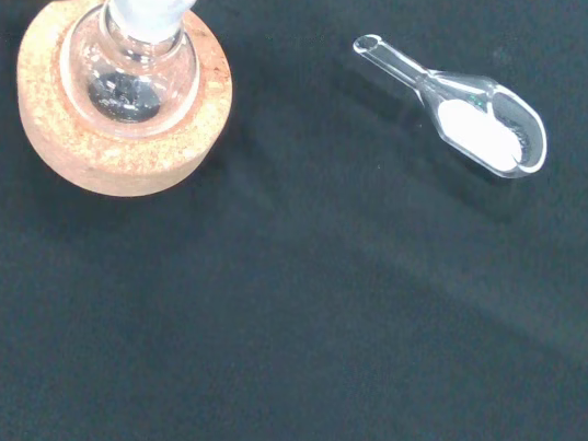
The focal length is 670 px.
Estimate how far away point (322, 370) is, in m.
0.275
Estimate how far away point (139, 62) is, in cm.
22.8
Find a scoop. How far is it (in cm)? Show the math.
Position in the image: (481, 117)
Opposite edges: (360, 37), (544, 160)
Size in the image = sqrt((544 - 360)**2 + (160 - 37)**2) = 221 px
Physical size ~ 10.7 cm
Depth = focal length * physical size / size in the image = 670 * 10.7 / 221 = 32.4 cm
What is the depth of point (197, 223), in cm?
27.5
